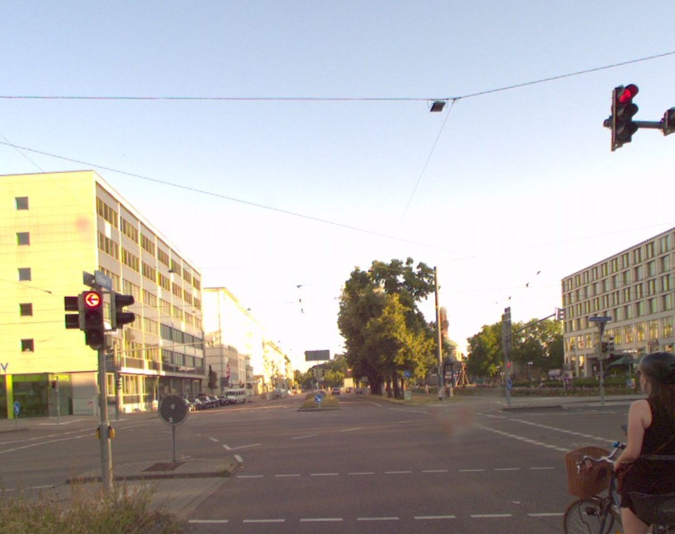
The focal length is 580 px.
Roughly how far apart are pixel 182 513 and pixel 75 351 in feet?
169

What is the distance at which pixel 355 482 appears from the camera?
939 cm

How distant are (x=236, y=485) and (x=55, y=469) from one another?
6.06 meters

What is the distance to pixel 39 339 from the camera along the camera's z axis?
5320 cm

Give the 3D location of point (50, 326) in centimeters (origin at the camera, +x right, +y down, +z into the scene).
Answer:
(-2698, 558, 5353)

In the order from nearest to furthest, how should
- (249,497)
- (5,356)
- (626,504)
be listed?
(626,504), (249,497), (5,356)

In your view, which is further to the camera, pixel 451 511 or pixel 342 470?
pixel 342 470

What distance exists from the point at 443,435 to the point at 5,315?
49847 millimetres

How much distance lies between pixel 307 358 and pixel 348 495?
3911 cm

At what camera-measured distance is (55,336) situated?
5339cm

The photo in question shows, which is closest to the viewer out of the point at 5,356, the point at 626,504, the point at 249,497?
the point at 626,504

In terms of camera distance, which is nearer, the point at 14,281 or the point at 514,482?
the point at 514,482

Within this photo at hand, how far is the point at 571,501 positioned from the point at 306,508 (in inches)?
151

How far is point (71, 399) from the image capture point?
2059 inches

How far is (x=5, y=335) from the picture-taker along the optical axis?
175 feet

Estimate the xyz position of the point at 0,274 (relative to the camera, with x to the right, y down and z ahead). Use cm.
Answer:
(-3169, 78, 5440)

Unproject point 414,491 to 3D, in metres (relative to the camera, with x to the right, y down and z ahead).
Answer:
(1.14, 3.32, 8.38)

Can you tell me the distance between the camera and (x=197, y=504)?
7.59m

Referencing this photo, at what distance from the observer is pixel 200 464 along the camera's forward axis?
1135 centimetres

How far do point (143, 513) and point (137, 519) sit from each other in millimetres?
731

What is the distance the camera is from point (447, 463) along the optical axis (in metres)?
11.6

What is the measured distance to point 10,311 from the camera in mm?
53769

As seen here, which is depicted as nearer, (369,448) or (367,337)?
(369,448)
